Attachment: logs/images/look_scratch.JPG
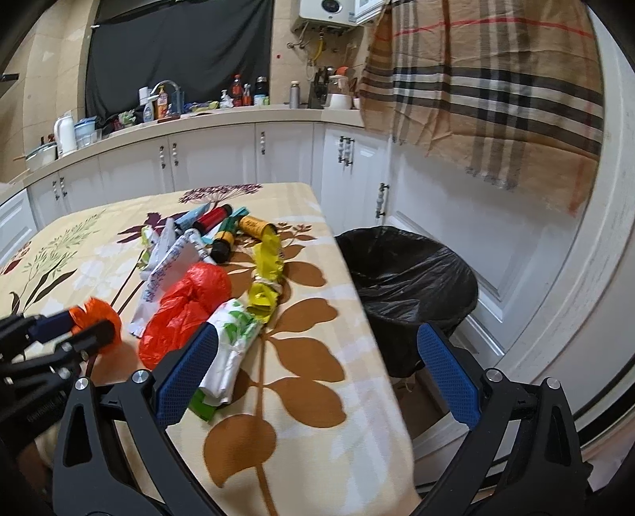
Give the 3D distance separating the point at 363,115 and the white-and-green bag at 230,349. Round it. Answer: 65 centimeters
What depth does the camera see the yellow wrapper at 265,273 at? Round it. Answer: 21 centimeters
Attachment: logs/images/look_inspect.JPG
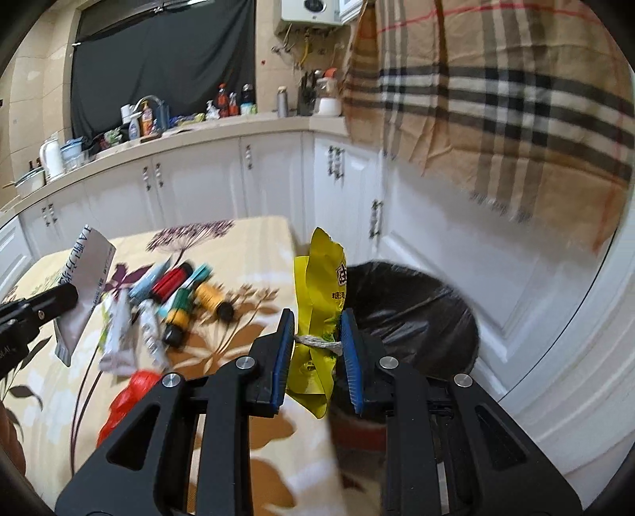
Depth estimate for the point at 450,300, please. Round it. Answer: 37 centimeters
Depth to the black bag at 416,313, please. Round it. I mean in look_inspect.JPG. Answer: 40 centimeters
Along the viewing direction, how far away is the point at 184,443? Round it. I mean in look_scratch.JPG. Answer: 10 centimeters
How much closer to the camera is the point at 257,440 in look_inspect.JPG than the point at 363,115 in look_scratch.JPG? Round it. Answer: 45 centimeters
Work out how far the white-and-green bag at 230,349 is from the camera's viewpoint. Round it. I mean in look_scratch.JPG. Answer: 14 centimeters
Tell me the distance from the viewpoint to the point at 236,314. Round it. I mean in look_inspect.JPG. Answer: 24 centimeters
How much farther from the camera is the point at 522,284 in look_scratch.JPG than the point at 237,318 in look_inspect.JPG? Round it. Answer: 9 centimeters
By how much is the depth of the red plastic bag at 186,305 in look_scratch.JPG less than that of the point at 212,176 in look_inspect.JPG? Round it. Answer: 88 centimeters
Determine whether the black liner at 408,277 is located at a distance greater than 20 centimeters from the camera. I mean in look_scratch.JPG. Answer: yes
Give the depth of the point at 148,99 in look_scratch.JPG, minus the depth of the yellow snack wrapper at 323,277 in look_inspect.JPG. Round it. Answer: 83 centimeters
